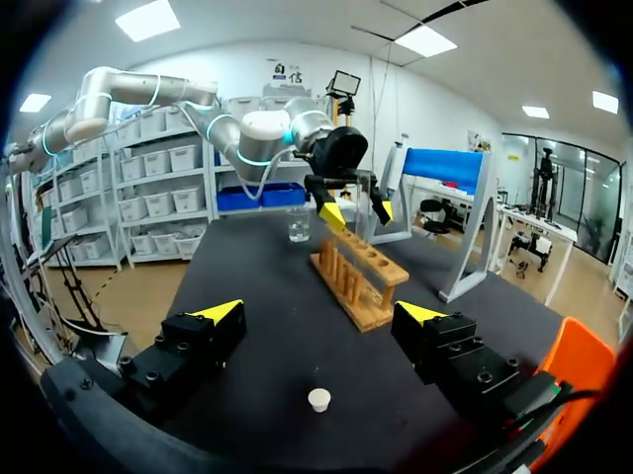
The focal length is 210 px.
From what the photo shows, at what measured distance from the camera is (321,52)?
200.3cm

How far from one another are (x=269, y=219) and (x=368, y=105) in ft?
8.20

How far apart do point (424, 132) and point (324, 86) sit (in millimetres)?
1804

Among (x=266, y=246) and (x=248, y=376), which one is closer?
(x=248, y=376)

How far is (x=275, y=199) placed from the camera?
1900 millimetres

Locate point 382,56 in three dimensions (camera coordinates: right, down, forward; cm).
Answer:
(88.9, -253.0, 214.3)

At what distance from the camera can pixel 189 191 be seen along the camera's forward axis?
1.67 metres

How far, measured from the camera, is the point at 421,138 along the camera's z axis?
9.442ft

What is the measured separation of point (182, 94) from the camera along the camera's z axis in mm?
439

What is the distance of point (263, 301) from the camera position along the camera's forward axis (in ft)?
1.10

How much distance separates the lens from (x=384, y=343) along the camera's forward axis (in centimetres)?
24.7

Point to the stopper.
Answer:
(318, 400)

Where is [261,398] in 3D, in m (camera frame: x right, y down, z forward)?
(-0.065, 0.183, 0.166)

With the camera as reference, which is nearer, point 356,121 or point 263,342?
point 263,342

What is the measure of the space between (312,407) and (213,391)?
11.5 cm

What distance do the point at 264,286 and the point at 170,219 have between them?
1.92m

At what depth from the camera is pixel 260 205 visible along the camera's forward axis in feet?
6.20

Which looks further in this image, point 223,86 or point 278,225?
point 223,86
